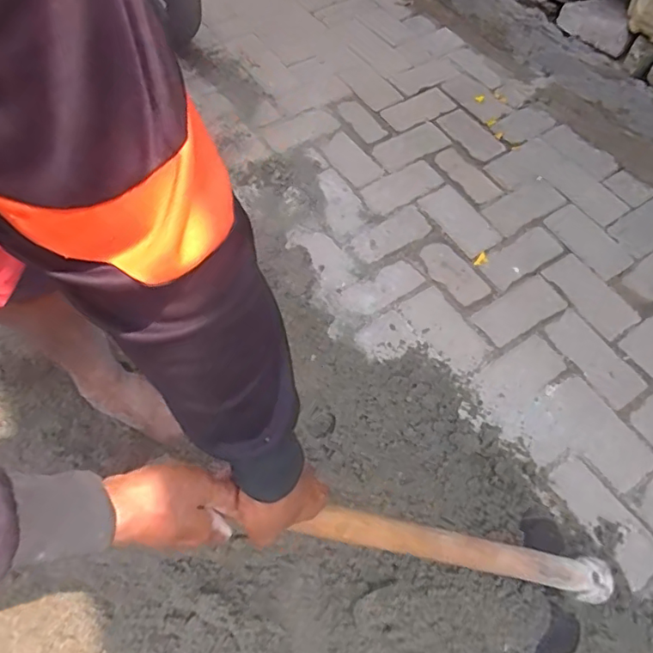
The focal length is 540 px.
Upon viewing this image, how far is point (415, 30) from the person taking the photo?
1.52 meters

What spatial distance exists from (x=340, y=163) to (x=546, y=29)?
0.68m

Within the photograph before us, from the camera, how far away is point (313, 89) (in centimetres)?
145.4

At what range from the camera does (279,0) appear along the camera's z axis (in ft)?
5.46

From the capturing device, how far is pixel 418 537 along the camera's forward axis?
0.60 m

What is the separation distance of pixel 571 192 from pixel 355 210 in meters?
0.52

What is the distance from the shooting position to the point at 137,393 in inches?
35.89

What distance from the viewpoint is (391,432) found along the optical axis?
92.1 cm

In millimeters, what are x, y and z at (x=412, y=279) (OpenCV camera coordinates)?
(194, -106, 1162)

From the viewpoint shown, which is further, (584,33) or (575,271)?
(584,33)

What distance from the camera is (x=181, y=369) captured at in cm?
34.5

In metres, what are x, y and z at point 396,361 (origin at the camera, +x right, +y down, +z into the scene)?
(0.142, 0.062, 1.058)

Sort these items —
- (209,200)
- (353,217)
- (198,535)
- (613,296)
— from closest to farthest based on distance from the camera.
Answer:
1. (209,200)
2. (198,535)
3. (613,296)
4. (353,217)

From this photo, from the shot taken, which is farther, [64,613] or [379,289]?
[379,289]

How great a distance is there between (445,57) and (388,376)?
1003 millimetres

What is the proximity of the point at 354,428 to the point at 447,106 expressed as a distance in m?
0.94

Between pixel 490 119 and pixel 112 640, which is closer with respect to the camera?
pixel 112 640

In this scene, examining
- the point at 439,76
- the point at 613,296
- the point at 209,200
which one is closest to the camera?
the point at 209,200

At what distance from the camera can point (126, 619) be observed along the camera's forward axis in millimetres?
821

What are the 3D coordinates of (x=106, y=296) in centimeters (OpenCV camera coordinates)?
(-12.1, -1.9, 31.5)

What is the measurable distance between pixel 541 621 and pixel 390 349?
1.647 ft

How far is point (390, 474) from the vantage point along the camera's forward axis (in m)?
0.84

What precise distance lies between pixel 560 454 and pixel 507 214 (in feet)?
1.80
